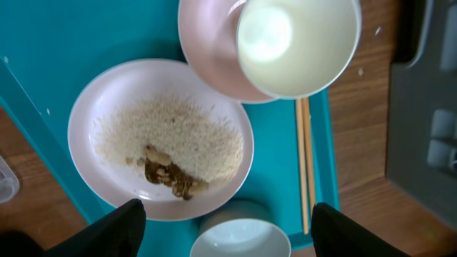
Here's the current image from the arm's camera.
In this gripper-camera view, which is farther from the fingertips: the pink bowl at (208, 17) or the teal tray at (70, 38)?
the teal tray
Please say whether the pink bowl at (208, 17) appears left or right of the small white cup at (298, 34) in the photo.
left
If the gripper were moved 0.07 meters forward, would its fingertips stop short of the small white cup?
yep
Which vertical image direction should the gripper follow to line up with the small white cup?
up
